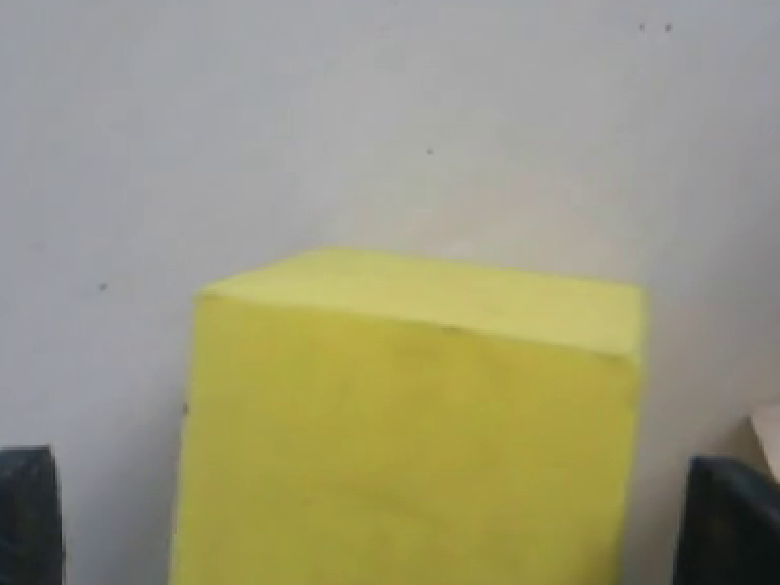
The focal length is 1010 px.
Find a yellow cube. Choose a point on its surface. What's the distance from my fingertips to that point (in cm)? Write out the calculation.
Where the fingertips would meet: pixel (383, 527), depth ≈ 12.0 cm
Yellow cube: pixel (407, 442), depth ≈ 12.5 cm
Ahead = object depth - fingertip depth = 12.5 - 12.0 = 0.5 cm
Right of the fingertips ≈ 0.3 cm
Down from the fingertips ≈ -0.9 cm
Straight-line distance = √(ahead² + right² + down²) = √(0.5² + 0.3² + (-0.9)²) = 1.1 cm
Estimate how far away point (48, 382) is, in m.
0.211
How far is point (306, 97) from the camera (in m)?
0.191
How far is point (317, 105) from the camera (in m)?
0.190
